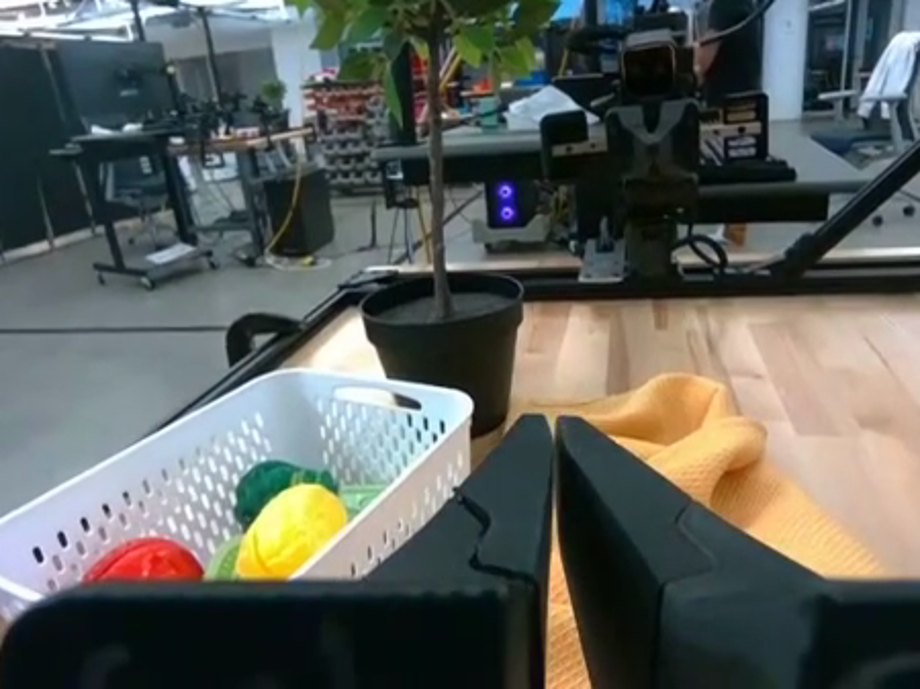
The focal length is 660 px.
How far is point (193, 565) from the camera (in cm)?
30.9
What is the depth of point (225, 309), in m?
3.425
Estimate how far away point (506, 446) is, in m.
0.091
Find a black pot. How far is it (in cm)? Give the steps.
Position in the image: (454, 352)
Edge pixels: (379, 355), (514, 355)
Size in the image = 514 − 379 = 135 px
Real size ≈ 10.1 cm
Distance = focal length × real size ÷ size in the image = 660 × 10.1 ÷ 135 = 49.4 cm
